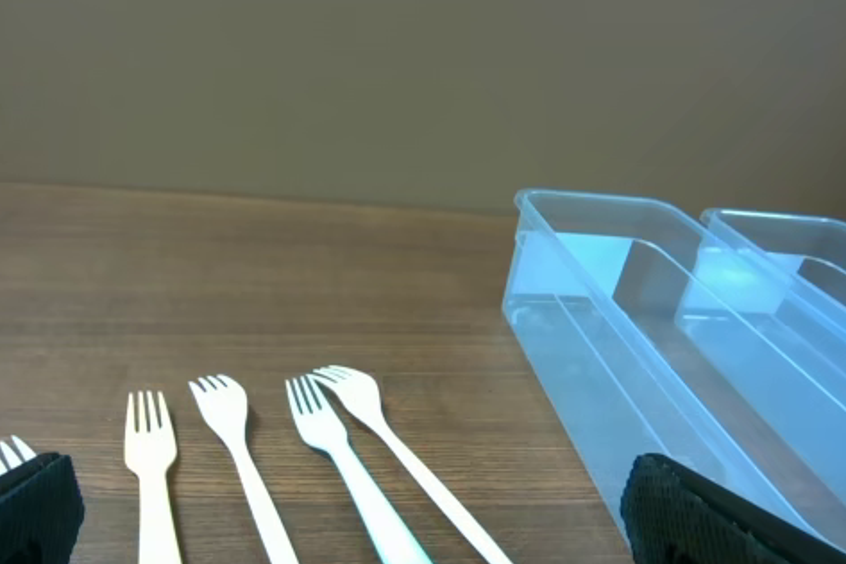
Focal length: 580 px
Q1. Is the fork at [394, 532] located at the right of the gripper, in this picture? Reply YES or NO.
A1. YES

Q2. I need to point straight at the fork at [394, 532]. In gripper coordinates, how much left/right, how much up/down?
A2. right by 1.8 cm, down by 16.0 cm

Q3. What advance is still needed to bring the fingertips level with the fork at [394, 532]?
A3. 12.6 cm

